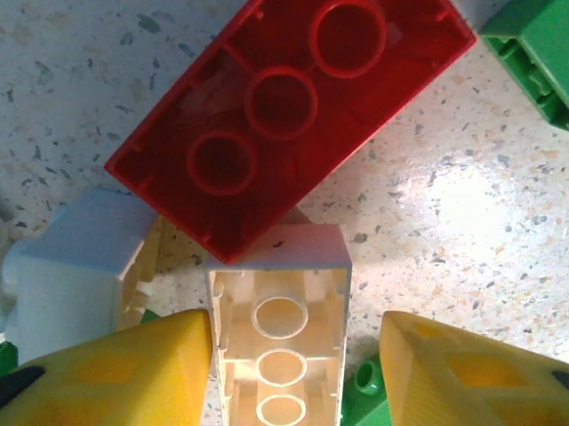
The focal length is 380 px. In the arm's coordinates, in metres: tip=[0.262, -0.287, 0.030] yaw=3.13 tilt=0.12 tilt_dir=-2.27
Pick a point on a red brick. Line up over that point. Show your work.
Red brick: pixel (289, 104)
Going straight down, the gripper lands at: (294, 330)
Gap right in the image ≈ -0.001 m
Gap up in the image ≈ 0.055 m
Image right, in the arm's axes = (cos(yaw), sin(yaw)) = (cos(3.13), sin(3.13)) = (-1.000, 0.012)
Image up, in the arm's axes = (-sin(yaw), cos(yaw)) = (-0.012, -1.000)
Move = gap right * image right + gap up * image up = -0.001 * (-1.000, 0.012) + 0.055 * (-0.012, -1.000) = (0.000, -0.055) m
New position = tip + move = (0.262, -0.287) + (0.000, -0.055) = (0.262, -0.342) m
Length of the move = sqrt(0.000^2 + (-0.055)^2) = 0.055 m
Lined up before the move (within 0.02 m)? 0.055 >= 0.02, so no
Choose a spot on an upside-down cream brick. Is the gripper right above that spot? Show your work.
Upside-down cream brick: pixel (281, 294)
Going straight down, the gripper lands at: (294, 330)
Gap right in the image ≈ -0.003 m
Gap up in the image ≈ 0.015 m
Image right, in the arm's axes = (cos(yaw), sin(yaw)) = (cos(3.13), sin(3.13)) = (-1.000, 0.012)
Image up, in the arm's axes = (-sin(yaw), cos(yaw)) = (-0.012, -1.000)
Move = gap right * image right + gap up * image up = -0.003 * (-1.000, 0.012) + 0.015 * (-0.012, -1.000) = (0.003, -0.015) m
New position = tip + move = (0.262, -0.287) + (0.003, -0.015) = (0.265, -0.302) m
Length of the move = sqrt(0.003^2 + (-0.015)^2) = 0.015 m
Lined up (within 0.02 m)? 0.015 < 0.02, so yes
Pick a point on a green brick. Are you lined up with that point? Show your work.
Green brick: pixel (553, 55)
Going straight down, the gripper lands at: (294, 330)
Gap right in the image ≈ 0.050 m
Gap up in the image ≈ 0.064 m
Image right, in the arm's axes = (cos(yaw), sin(yaw)) = (cos(3.13), sin(3.13)) = (-1.000, 0.012)
Image up, in the arm's axes = (-sin(yaw), cos(yaw)) = (-0.012, -1.000)
Move = gap right * image right + gap up * image up = 0.050 * (-1.000, 0.012) + 0.064 * (-0.012, -1.000) = (-0.051, -0.063) m
New position = tip + move = (0.262, -0.287) + (-0.051, -0.063) = (0.211, -0.350) m
Length of the move = sqrt((-0.051)^2 + (-0.063)^2) = 0.081 m
Lined up (within 0.02 m)? 0.081 >= 0.02, so no
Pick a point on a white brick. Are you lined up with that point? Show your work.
White brick: pixel (85, 270)
Going straight down, the gripper lands at: (294, 330)
Gap right in the image ≈ -0.040 m
Gap up in the image ≈ 0.026 m
Image right, in the arm's axes = (cos(yaw), sin(yaw)) = (cos(3.13), sin(3.13)) = (-1.000, 0.012)
Image up, in the arm's axes = (-sin(yaw), cos(yaw)) = (-0.012, -1.000)
Move = gap right * image right + gap up * image up = -0.040 * (-1.000, 0.012) + 0.026 * (-0.012, -1.000) = (0.040, -0.026) m
New position = tip + move = (0.262, -0.287) + (0.040, -0.026) = (0.302, -0.313) m
Length of the move = sqrt(0.040^2 + (-0.026)^2) = 0.048 m
Lined up (within 0.02 m)? 0.048 >= 0.02, so no
